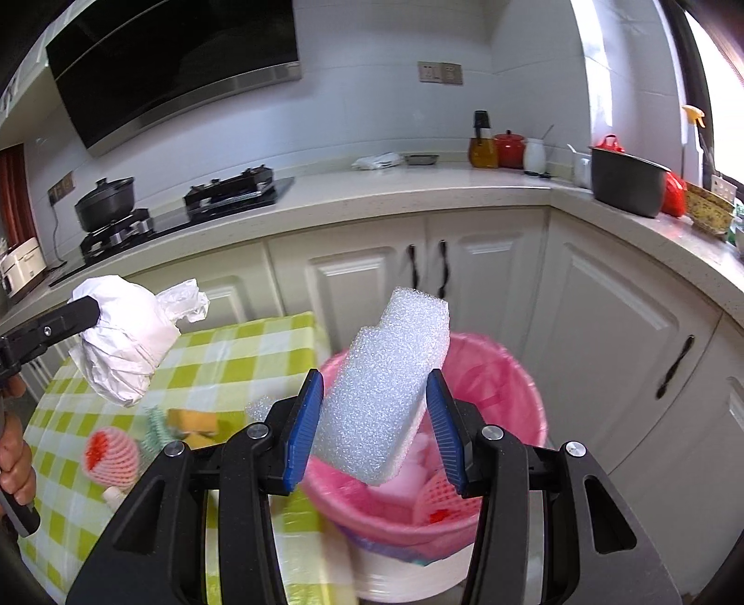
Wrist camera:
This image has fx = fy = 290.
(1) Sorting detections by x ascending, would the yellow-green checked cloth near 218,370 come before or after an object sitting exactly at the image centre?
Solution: before
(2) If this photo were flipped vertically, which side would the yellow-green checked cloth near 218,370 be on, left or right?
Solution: left
